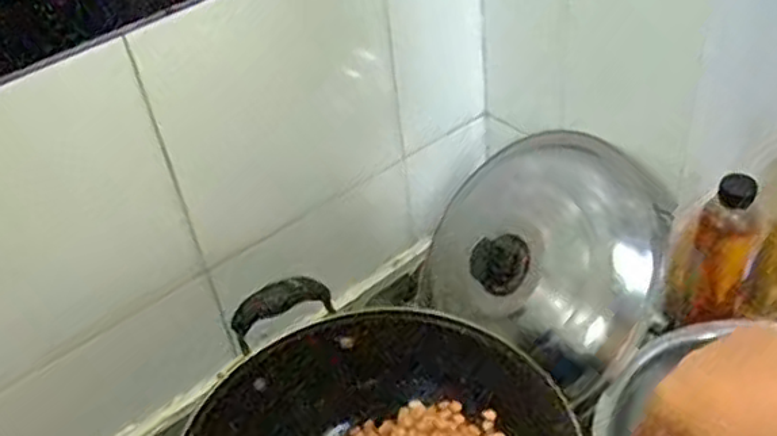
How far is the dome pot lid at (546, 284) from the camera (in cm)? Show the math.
Edge pixels: (624, 151), (501, 337)
Real span ≈ 22.2 cm
Apparent span = √((624 − 501)² + (337 − 151)²) = 223 px
Focal length ≈ 800 px
Distance = focal length × real span ÷ apparent span = 800 × 22.2 ÷ 223 = 79.6 cm
